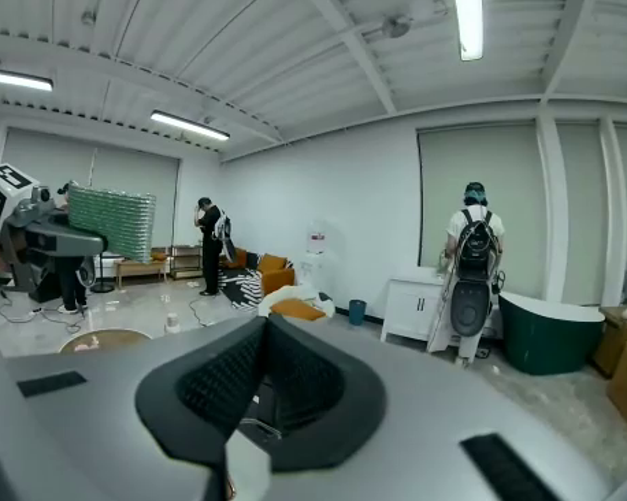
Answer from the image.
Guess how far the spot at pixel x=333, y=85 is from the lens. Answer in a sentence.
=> Along the camera's viewing axis, the spot at pixel x=333, y=85 is 197.1 centimeters out.
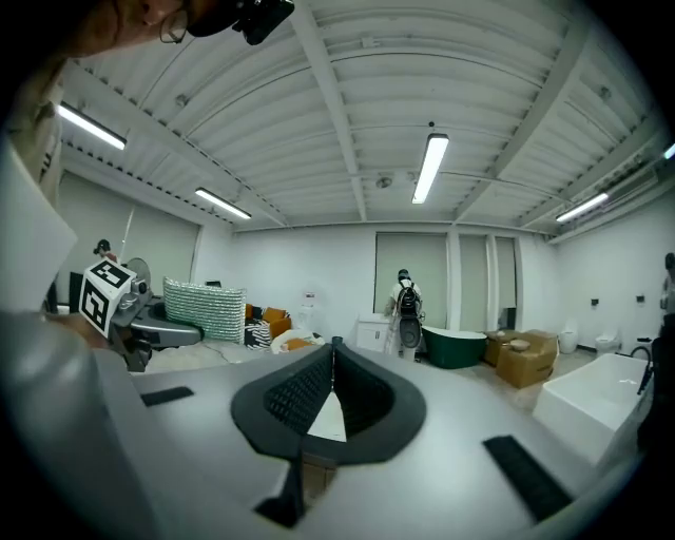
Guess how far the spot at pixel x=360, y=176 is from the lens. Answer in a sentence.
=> Along the camera's viewing axis, the spot at pixel x=360, y=176 is 196.4 centimeters out.
